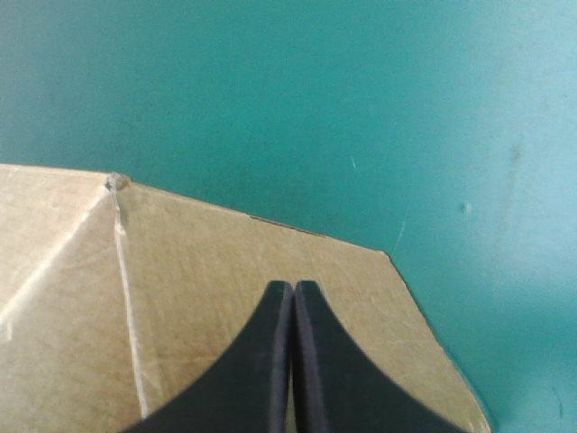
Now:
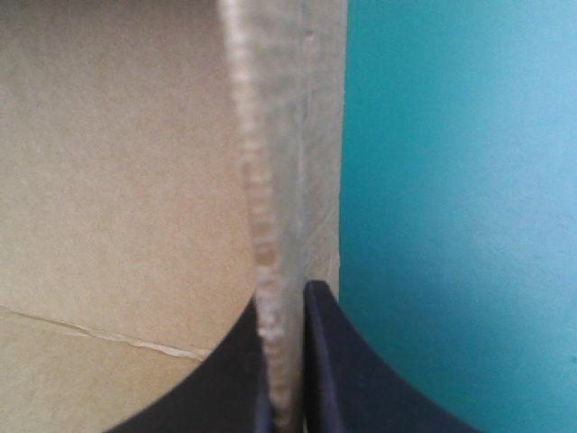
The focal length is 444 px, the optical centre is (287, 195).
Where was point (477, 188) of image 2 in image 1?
[340, 29]
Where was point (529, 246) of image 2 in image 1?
[400, 84]
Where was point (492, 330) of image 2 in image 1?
[368, 198]
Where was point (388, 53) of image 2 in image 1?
out of view
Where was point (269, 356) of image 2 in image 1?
on the gripper
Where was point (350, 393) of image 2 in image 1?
on the gripper
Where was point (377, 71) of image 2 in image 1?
out of view
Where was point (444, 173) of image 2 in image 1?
[305, 22]
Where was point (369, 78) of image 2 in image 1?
out of view
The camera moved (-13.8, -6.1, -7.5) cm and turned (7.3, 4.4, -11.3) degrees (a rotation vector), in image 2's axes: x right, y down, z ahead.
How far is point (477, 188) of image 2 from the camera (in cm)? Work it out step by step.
In image 1: (340, 29)
Lens distortion: small
With the camera's turn undone = (340, 29) rotated by (-7.3, -4.4, 11.3) degrees = (329, 101)
Parallax in x = 329 − 477 = -148 px
Pixels from centre = 329 − 287 = 42 px
Depth = (focal length × move right − pixels from centre × move ahead) / parallax = (444 × (-13.8) − 42 × (-7.5)) / (-148) = (-6127.2 − (-315)) / (-148) = -5812.2 / (-148) = 39.3 cm
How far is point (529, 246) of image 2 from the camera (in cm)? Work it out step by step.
In image 1: (400, 84)
Lens distortion: small
With the camera's turn undone = (400, 84) rotated by (-7.3, -4.4, 11.3) degrees = (376, 164)
Parallax in x = 376 − 529 = -153 px
Pixels from centre = 376 − 287 = 89 px
Depth = (focal length × move right − pixels from centre × move ahead) / parallax = (444 × (-13.8) − 89 × (-7.5)) / (-153) = (-6127.2 − (-667.5)) / (-153) = -5459.7 / (-153) = 35.7 cm
